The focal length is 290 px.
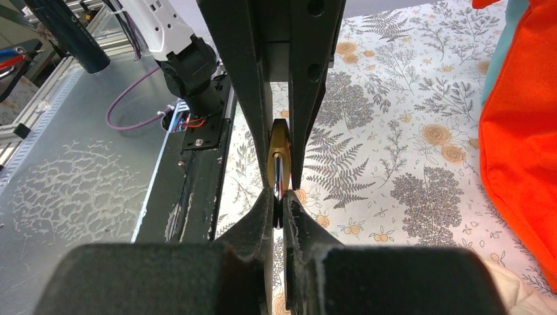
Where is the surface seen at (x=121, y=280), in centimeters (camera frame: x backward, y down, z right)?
(-3.2, 1.3, -1.8)

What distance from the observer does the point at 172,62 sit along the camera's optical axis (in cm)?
43.4

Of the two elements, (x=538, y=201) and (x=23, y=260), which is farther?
(x=23, y=260)

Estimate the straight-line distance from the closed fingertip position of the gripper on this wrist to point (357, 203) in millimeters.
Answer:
269

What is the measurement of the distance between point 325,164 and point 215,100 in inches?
9.77

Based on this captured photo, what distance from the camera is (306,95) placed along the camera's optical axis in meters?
0.150

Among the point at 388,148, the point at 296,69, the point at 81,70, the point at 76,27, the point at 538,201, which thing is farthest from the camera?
the point at 81,70

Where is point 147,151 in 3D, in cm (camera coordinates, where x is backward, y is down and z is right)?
(-53.6, -1.7, -25.3)

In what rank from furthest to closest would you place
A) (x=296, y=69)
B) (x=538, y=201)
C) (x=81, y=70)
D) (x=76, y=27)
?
(x=81, y=70)
(x=76, y=27)
(x=538, y=201)
(x=296, y=69)

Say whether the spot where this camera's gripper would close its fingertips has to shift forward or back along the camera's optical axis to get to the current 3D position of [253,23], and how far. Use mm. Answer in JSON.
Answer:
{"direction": "back", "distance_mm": 21}

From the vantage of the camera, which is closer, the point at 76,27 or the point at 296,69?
the point at 296,69

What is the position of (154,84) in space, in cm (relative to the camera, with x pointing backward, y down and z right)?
(-66.6, -17.9, -29.8)

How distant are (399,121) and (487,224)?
19.4 centimetres

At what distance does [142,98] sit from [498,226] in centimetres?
69.3

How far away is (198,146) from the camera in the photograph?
50.7 centimetres

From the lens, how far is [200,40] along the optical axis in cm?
45.9

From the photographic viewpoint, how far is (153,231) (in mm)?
429

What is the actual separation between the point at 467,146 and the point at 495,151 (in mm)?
72

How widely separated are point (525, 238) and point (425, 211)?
0.101 metres

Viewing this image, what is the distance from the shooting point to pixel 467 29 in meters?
0.553

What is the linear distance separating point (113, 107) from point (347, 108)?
526 mm

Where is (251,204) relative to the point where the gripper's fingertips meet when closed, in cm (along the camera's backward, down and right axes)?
(-27.7, 4.7, -4.4)

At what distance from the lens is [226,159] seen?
1.609 feet

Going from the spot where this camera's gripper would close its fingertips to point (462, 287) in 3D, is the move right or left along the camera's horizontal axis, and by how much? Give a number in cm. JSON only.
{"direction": "right", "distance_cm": 2.1}

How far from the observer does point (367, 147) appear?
44.2 cm

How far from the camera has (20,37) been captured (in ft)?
7.287
